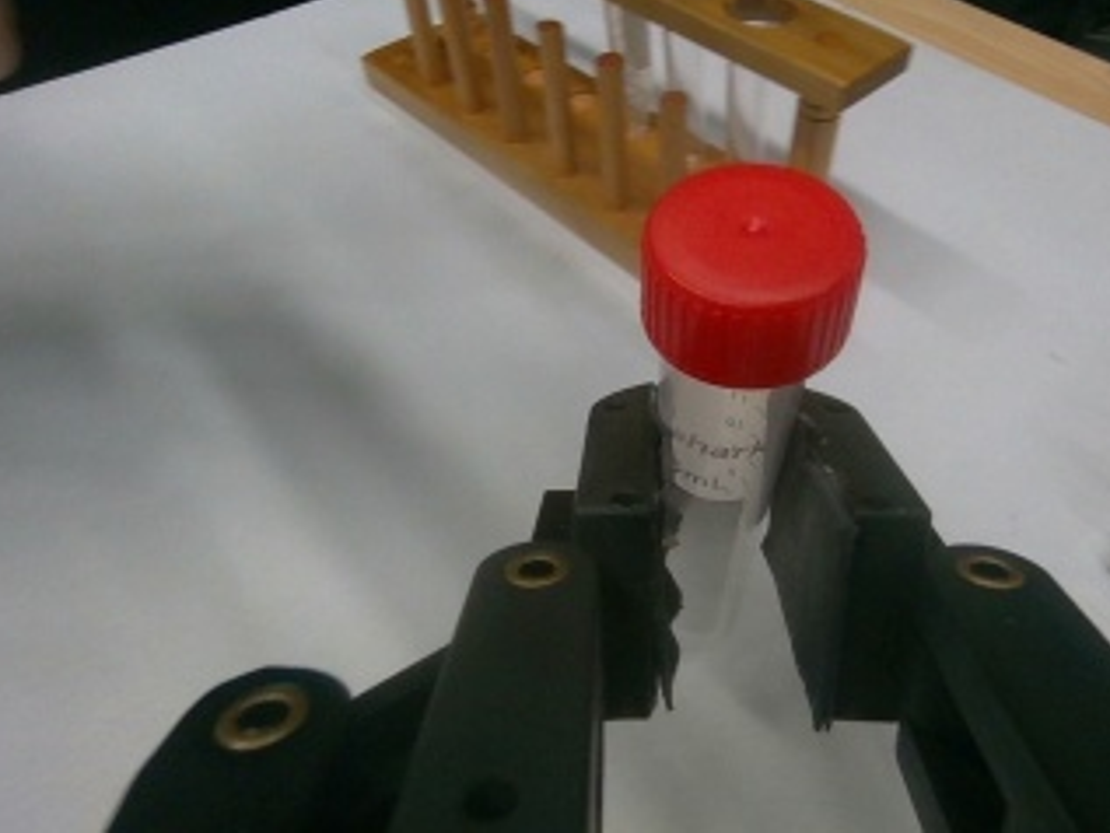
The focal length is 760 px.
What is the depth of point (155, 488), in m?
0.229
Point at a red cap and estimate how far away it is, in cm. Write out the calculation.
Location: (754, 243)
Opposite edges: (752, 166), (752, 386)
Apparent span = 386 - 166 = 220 px
Actual span ≈ 2.1 cm
Depth = focal length * actual span / apparent span = 760 * 2.1 / 220 = 7.3 cm
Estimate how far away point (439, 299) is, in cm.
28.1
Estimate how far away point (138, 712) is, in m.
0.189
